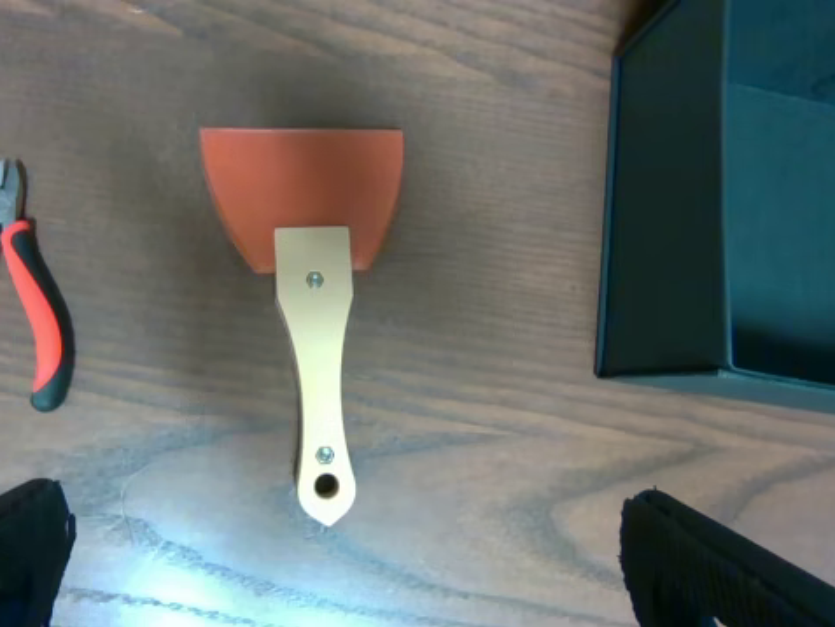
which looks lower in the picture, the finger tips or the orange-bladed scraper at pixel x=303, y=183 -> the finger tips
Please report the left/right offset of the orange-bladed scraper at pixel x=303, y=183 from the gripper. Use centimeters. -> 2.1 centimeters to the left
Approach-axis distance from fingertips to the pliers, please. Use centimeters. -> 16.2 centimeters
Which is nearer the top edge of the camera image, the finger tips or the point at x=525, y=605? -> the finger tips
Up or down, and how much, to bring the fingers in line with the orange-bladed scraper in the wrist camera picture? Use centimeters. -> 1.2 centimeters up
